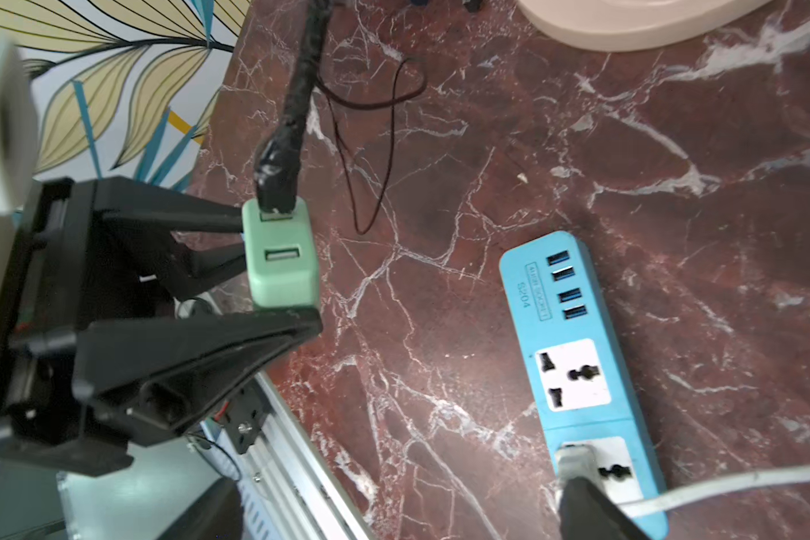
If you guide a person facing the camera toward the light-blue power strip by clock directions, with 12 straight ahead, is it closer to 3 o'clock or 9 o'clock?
9 o'clock
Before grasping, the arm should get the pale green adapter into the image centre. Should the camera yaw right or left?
left
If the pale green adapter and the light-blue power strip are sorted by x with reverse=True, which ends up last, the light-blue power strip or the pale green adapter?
the pale green adapter
